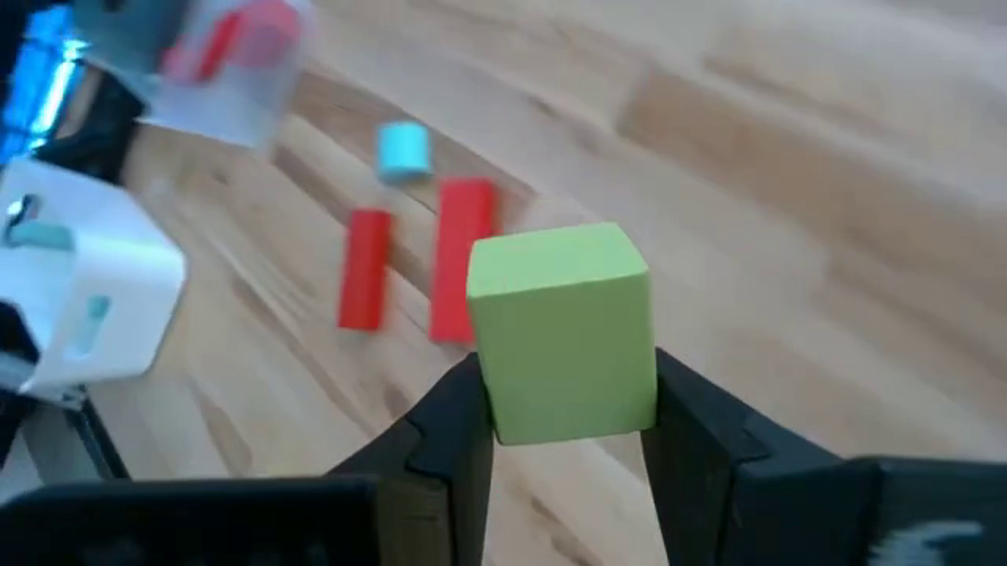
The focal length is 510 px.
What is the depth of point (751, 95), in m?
0.226
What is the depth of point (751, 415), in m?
0.074
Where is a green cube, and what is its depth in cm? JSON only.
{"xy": [557, 280], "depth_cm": 8.3}
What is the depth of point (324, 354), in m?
0.345
